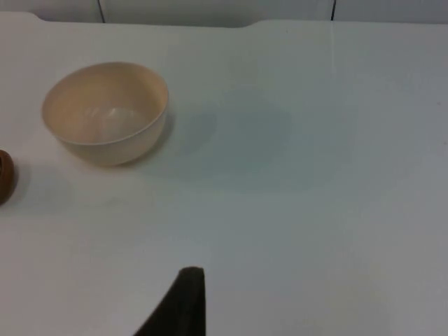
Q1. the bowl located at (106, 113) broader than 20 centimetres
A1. nope

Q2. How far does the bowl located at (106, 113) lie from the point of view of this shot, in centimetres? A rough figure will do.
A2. approximately 57 centimetres

